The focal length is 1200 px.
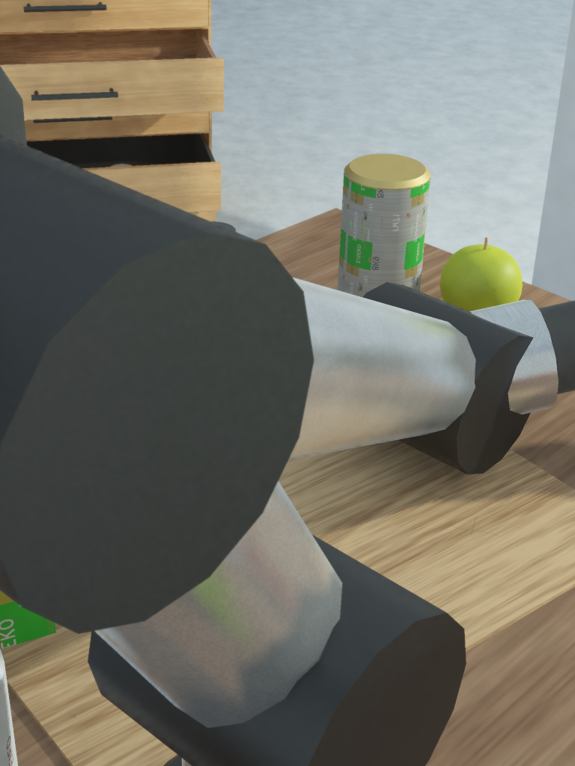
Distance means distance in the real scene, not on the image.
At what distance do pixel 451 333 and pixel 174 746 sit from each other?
325 mm

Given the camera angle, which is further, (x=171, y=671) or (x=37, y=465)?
(x=171, y=671)

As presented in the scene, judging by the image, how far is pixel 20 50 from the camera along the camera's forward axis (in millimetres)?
2517

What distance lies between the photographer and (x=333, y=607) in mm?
390

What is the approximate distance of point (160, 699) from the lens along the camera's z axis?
1.363 feet

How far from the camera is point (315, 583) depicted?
0.373m

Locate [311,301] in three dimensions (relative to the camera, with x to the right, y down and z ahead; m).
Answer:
(0.008, -0.029, 0.419)

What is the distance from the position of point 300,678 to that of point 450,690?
82 millimetres

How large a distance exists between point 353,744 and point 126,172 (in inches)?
83.57

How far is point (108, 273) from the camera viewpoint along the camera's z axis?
23.1cm

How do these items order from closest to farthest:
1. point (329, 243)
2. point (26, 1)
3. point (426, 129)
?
point (329, 243) < point (26, 1) < point (426, 129)

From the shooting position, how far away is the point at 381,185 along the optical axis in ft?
2.899

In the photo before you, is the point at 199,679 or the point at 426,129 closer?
the point at 199,679

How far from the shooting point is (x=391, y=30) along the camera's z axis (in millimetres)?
4196

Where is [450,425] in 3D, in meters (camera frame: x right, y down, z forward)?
(0.098, 0.025, 0.717)

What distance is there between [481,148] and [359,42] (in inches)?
40.87

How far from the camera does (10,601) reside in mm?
614
